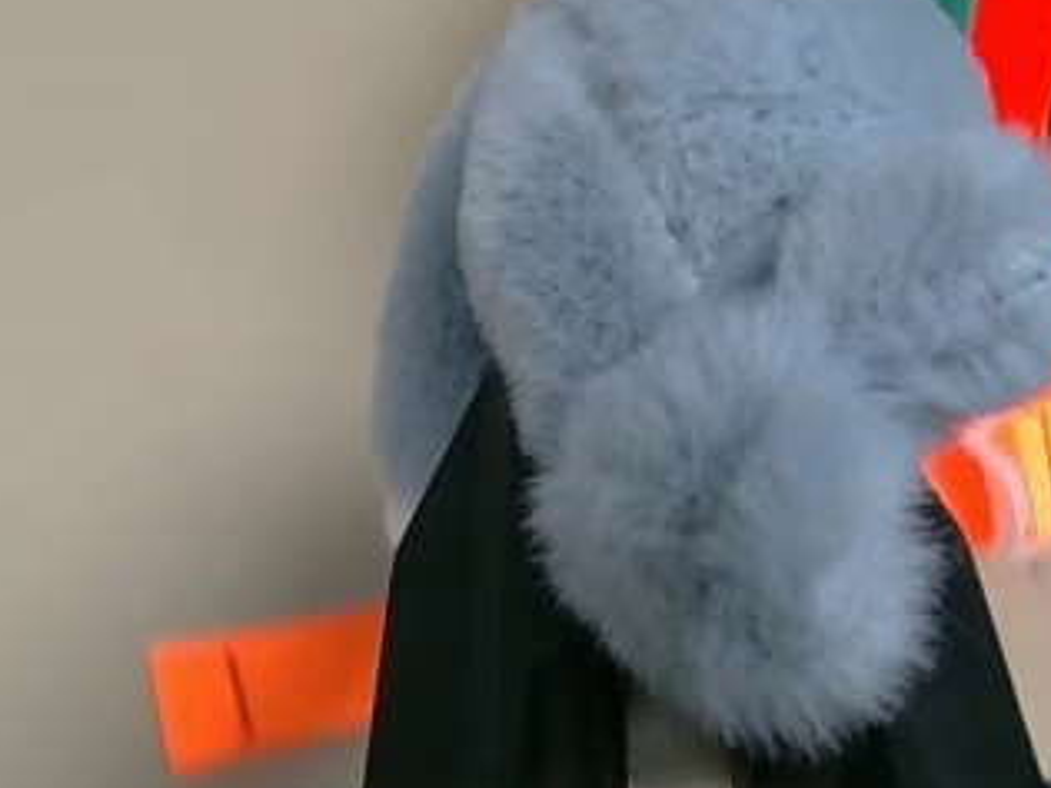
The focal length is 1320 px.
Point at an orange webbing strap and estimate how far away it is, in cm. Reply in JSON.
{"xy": [251, 693], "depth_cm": 26.8}
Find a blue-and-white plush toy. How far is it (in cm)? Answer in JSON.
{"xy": [746, 244], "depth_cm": 9.6}
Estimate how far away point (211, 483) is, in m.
0.301
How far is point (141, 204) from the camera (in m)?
0.350
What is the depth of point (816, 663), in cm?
7.7
